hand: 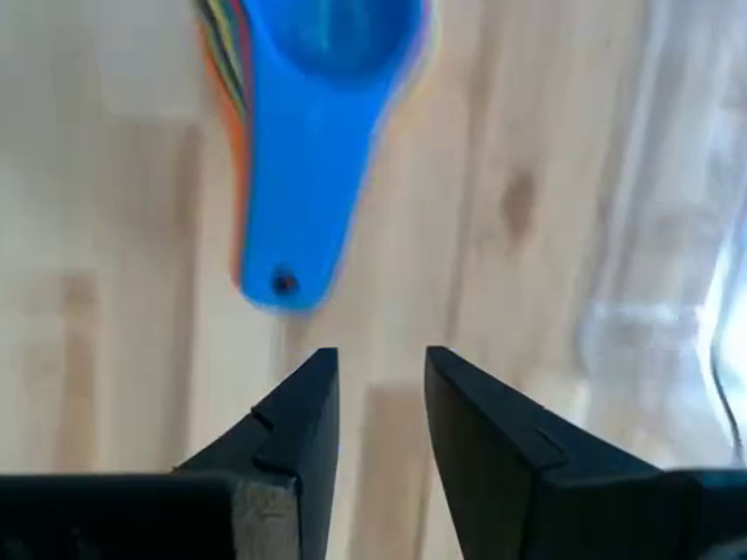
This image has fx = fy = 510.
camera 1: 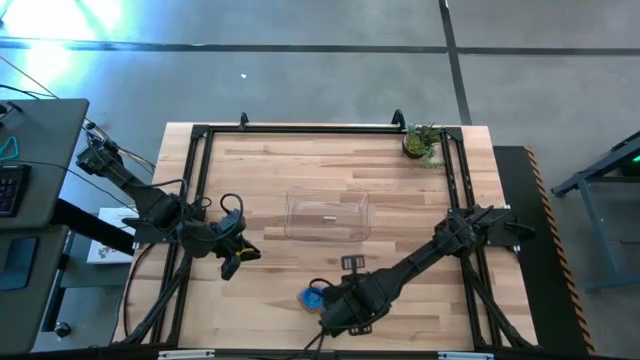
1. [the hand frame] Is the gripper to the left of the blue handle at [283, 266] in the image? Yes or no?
no
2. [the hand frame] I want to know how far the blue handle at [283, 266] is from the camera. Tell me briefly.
0.177 m or so.
